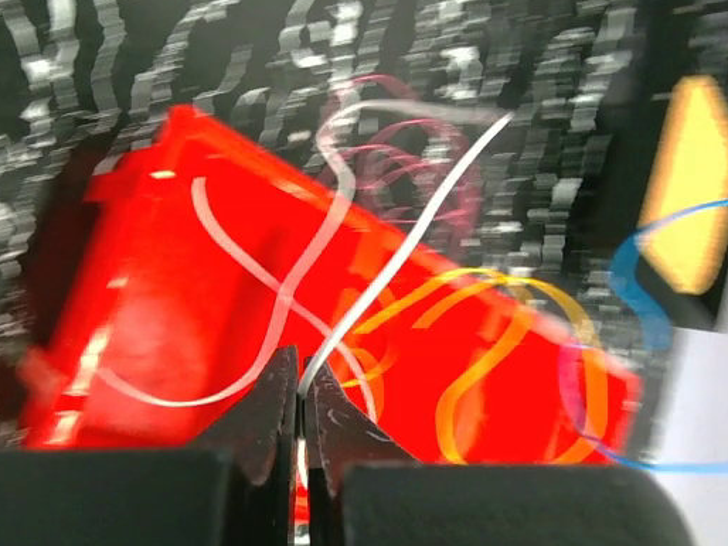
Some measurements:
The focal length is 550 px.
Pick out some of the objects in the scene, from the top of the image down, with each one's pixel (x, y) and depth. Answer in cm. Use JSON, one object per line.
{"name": "red plastic bin", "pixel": [155, 306], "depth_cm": 30.3}
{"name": "yellow rubber band", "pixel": [596, 388], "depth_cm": 47.5}

